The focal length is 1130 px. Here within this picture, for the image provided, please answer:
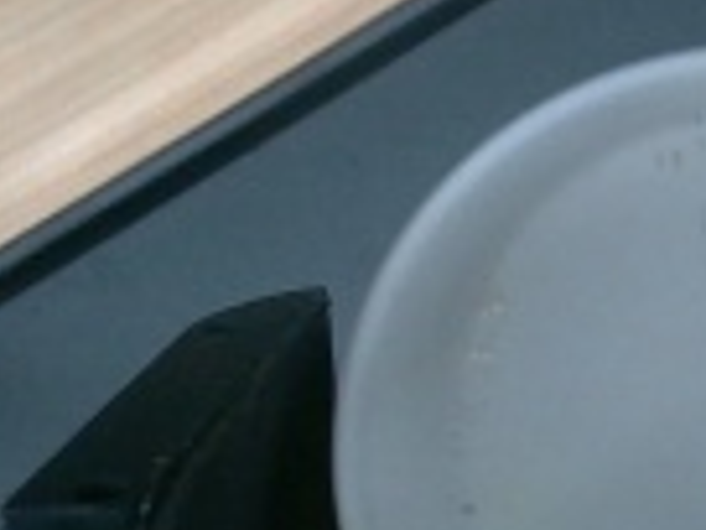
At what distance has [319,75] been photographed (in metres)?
0.300

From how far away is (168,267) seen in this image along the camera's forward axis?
27.9 centimetres

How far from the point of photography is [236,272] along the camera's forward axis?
27.4 centimetres

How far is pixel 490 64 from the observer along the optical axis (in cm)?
28.8

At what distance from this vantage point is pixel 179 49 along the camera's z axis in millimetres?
316

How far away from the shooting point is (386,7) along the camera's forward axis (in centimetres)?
30.9
